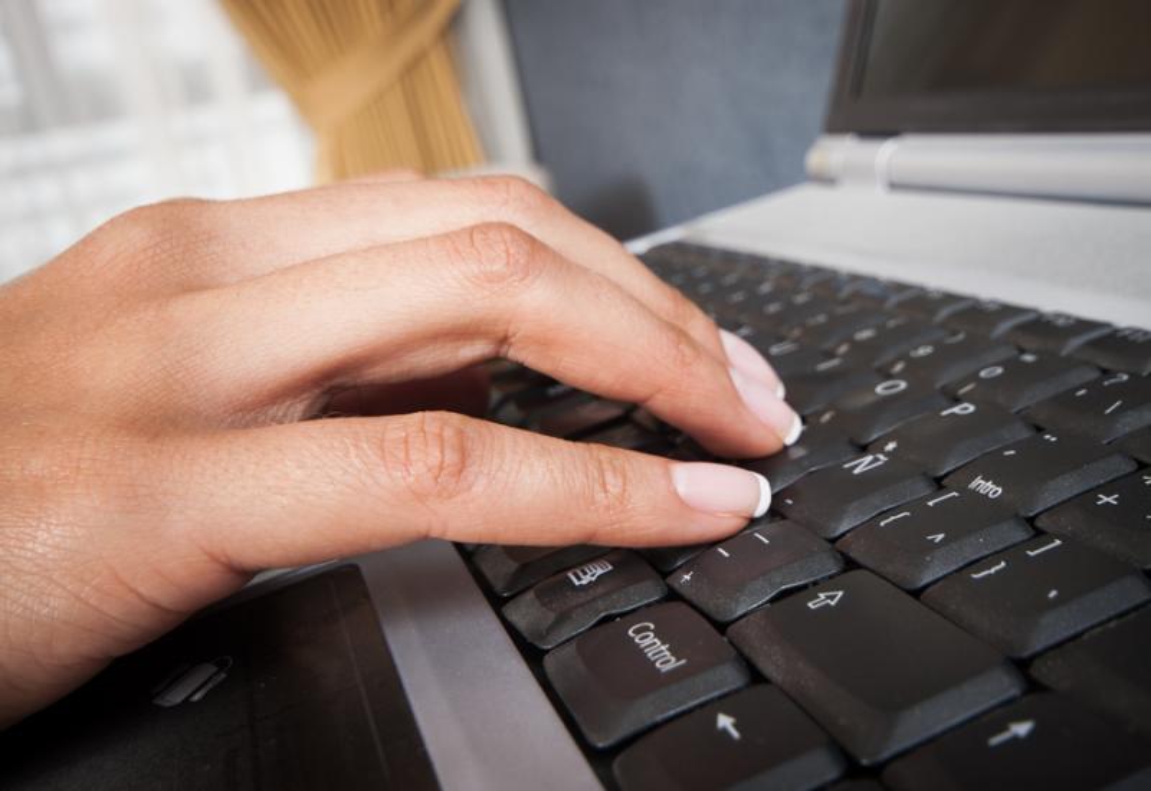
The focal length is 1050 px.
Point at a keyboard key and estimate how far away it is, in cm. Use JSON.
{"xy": [872, 663], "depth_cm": 11.1}
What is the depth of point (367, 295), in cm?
15.6
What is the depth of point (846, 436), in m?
0.155
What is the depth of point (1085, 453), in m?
0.133
